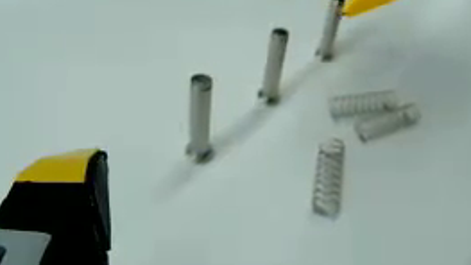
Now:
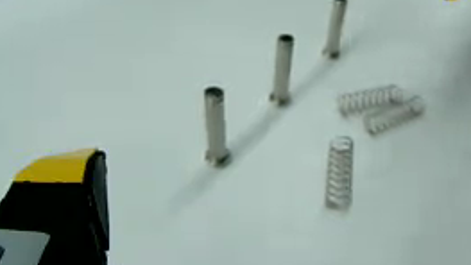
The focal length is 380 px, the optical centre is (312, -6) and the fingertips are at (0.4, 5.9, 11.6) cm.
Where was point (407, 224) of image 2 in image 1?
[398, 234]
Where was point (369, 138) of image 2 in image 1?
[360, 144]
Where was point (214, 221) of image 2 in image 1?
[194, 218]
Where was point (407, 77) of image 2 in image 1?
[401, 84]
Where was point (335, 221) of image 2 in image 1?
[323, 225]
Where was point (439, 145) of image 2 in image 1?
[431, 155]
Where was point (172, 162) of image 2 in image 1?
[154, 152]
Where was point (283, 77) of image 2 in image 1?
[274, 74]
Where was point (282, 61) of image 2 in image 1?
[274, 57]
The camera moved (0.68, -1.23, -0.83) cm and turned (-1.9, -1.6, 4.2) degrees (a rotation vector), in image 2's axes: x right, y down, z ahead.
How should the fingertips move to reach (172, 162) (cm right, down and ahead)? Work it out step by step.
Match in image 1: (154, 152)
Lens distortion: large, but it mostly cancels out here
Without the rotation = (154, 152) rotated by (1.9, 1.6, -4.2) degrees = (180, 146)
Shift in y = 146 − 162 = -16 px
Pixels from centre = 146 − (-6) = 152 px
Depth = (focal length × move down − pixels from centre × move ahead) ÷ shift = (380 × (-1.23) − 152 × (-0.83)) ÷ (-16) = (-467.4 − (-126.16)) ÷ (-16) = -341.24 ÷ (-16) = 21.3 cm
Right of the camera ≈ -8.8 cm
Down from the camera ≈ 10.6 cm
Offset = (right, down, depth) − fingertips = (-8.8, 10.6, 21.3) − (0.4, 5.9, 11.6) = (-9.2, 4.7, 9.7) cm
Between the fingers? no
